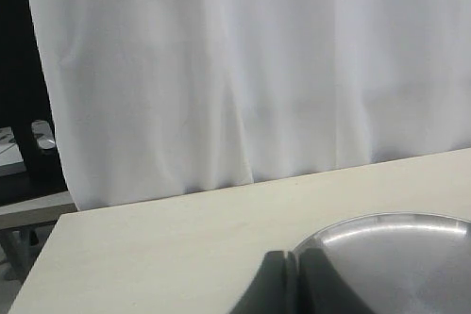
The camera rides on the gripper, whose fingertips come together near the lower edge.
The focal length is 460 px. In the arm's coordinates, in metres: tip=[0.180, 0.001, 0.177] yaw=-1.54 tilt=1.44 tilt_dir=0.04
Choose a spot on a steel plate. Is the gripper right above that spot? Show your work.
Steel plate: at (446, 288)
Going straight down, the gripper lands: below the picture
Offset right in the picture ≈ 0.129 m
Offset up in the picture ≈ 0.240 m
Picture right, in the arm's axes = (cos(yaw), sin(yaw)) = (cos(-1.54), sin(-1.54)) = (0.031, -1.000)
Picture up, in the arm's axes = (-sin(yaw), cos(yaw)) = (1.000, 0.031)
Move = offset right * picture right + offset up * picture up = 0.129 * (0.031, -1.000) + 0.240 * (1.000, 0.031) = (0.244, -0.122) m
Goal = tip + move = (0.180, 0.001) + (0.244, -0.122) = (0.424, -0.121) m
Distance to move = sqrt(0.244^2 + (-0.122)^2) = 0.273 m
Lined up (within 0.02 m)? 0.273 >= 0.02, so no
